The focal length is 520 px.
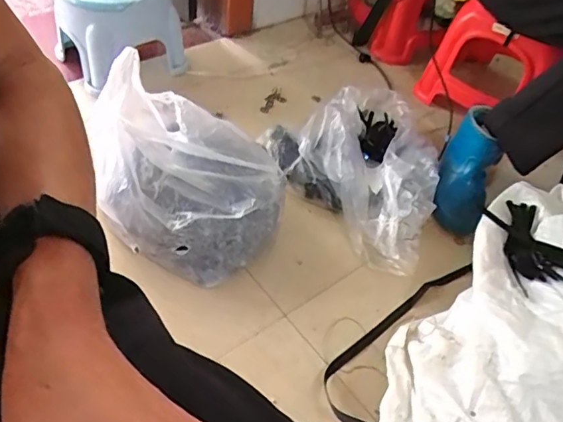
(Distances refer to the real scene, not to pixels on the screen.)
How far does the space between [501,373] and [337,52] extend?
1.004m

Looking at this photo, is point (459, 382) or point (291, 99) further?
point (291, 99)

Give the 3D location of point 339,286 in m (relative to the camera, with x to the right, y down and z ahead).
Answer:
(0.097, 0.126, 0.870)

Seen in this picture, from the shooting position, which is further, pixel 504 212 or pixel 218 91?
pixel 218 91

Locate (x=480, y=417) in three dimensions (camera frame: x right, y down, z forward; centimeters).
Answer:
(21.4, 22.2, 56.8)

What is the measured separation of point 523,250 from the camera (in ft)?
2.506

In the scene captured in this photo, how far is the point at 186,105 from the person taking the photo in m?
0.875

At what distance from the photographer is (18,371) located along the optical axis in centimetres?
18.2

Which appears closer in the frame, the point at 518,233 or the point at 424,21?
the point at 518,233

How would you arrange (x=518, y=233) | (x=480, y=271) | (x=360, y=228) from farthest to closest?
(x=360, y=228) → (x=518, y=233) → (x=480, y=271)

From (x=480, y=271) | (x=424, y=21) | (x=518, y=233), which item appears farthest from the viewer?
(x=424, y=21)

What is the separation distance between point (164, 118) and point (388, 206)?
0.423 m

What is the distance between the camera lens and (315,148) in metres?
0.963

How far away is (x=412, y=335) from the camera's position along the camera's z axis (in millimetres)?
728

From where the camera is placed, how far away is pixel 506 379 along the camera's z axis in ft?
1.960

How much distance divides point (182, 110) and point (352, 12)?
0.794m

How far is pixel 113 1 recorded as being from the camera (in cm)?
106.3

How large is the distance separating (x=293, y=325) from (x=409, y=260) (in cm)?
22.2

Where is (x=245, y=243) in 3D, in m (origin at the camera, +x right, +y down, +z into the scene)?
(-0.056, 0.051, 0.817)

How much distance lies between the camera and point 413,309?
839 mm

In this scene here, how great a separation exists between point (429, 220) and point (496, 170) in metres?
0.173

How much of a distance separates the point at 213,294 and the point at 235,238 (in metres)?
0.098

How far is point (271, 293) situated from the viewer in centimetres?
84.0
